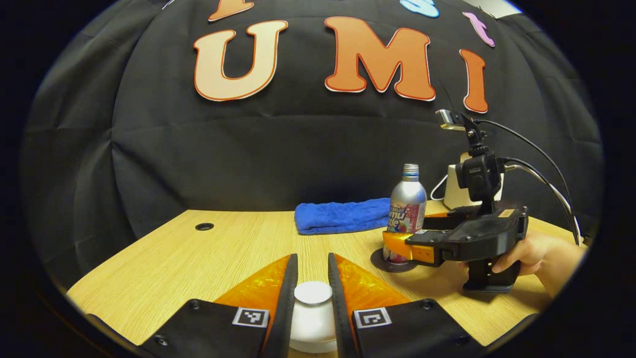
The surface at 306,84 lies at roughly 493 mm from the camera.
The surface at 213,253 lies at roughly 351 mm from the camera.
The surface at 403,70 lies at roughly 473 mm from the camera.
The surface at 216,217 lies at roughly 562 mm from the camera.
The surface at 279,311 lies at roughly 70 mm from the camera.
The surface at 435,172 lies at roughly 605 mm from the camera.
